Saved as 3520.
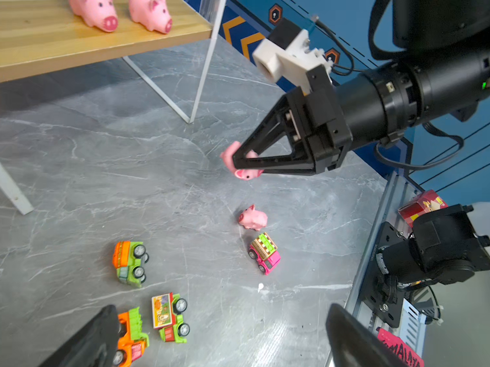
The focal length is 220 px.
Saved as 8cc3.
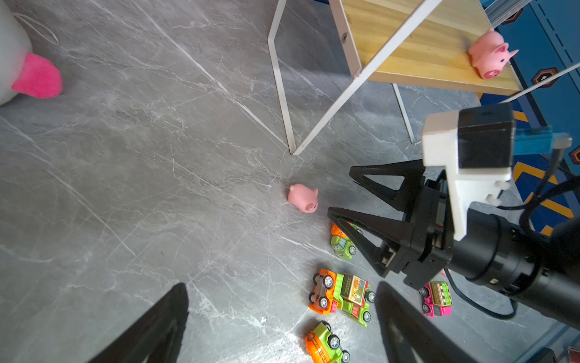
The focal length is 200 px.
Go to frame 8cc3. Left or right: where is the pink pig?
Right

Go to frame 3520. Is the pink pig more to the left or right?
Left

